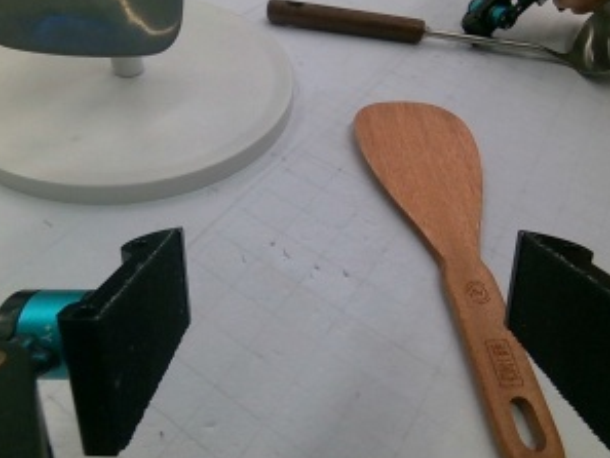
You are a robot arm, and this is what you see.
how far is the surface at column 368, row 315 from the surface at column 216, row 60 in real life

around 20.1 centimetres

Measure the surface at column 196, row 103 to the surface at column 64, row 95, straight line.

around 7.6 centimetres

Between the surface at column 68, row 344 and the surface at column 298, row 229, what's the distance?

around 16.9 centimetres

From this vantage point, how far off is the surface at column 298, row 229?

around 23.0 centimetres

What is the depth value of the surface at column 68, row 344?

around 6.5 centimetres

